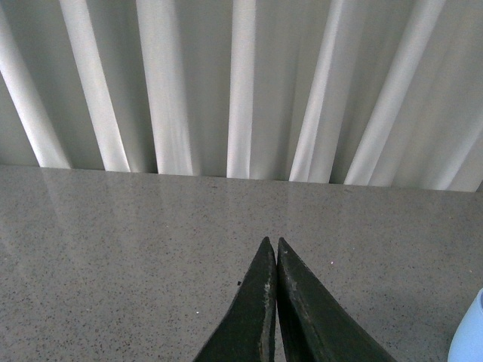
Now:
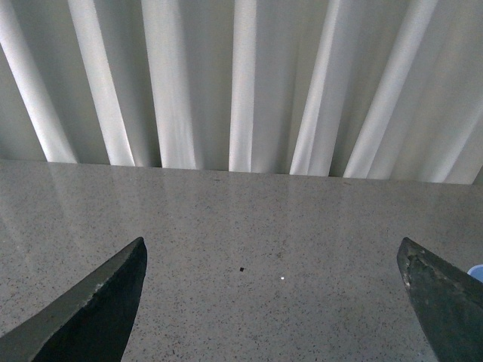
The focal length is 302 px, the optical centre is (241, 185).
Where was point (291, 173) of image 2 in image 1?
[291, 180]
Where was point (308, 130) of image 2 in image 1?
[308, 137]
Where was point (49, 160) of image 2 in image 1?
[41, 165]
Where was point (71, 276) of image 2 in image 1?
[60, 291]
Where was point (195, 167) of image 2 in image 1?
[191, 172]
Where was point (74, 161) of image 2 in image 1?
[67, 167]
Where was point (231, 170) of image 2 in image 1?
[229, 176]
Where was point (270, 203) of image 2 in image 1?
[269, 211]
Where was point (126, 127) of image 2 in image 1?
[121, 132]
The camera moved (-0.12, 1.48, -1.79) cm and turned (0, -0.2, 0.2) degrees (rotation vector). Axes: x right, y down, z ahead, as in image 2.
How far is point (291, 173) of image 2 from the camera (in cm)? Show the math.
In image 1: (291, 180)
Lens distortion: small
Corrected for the turn = (291, 180) rotated by (0, 0.2, -0.2) degrees = (292, 180)
Parallax in y = 180 − 173 = 7 px, too small to triangulate
Depth ≈ 67.5 cm
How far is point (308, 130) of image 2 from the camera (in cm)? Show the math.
In image 1: (308, 137)
Lens distortion: small
Corrected for the turn = (308, 137) rotated by (0, 0.2, -0.2) degrees = (309, 137)
Parallax in y = 137 − 130 = 7 px, too small to triangulate
Depth ≈ 59.9 cm
